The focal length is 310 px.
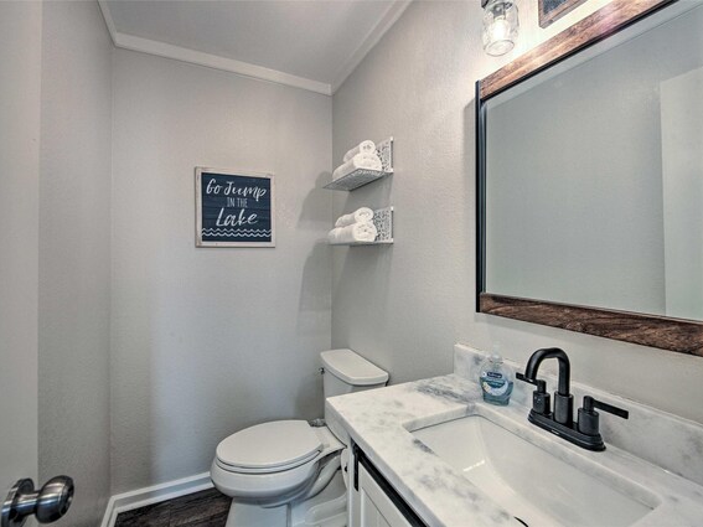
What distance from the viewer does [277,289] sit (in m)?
1.93

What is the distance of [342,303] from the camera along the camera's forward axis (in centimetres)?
193

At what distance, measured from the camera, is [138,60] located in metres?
1.58

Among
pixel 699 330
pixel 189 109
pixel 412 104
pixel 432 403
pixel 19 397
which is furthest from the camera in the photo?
pixel 189 109

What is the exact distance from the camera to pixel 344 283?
6.28 feet

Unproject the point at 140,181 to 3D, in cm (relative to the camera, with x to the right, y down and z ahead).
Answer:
(-113, -44, 159)

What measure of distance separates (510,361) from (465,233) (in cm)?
44

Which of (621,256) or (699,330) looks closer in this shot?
(699,330)

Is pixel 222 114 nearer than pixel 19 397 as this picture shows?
No

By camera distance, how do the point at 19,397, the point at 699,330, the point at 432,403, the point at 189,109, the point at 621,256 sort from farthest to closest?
the point at 189,109, the point at 432,403, the point at 621,256, the point at 699,330, the point at 19,397

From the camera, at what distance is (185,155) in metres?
1.69

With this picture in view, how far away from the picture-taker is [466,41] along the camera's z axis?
1.10m

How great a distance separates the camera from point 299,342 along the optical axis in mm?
1991

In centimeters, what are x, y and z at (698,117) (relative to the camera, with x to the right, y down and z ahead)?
(66, -28, 63)

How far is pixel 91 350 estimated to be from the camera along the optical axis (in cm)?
119

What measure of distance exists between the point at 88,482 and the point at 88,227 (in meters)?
1.02

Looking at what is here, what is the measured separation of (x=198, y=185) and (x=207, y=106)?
1.56 feet

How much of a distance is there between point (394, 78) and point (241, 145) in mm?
956

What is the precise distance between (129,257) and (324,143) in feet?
4.46

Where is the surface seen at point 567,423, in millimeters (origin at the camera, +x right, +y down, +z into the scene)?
(496, 370, 742)

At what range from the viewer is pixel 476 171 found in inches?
41.7

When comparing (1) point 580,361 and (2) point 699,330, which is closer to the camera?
(2) point 699,330

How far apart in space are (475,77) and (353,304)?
1.21m
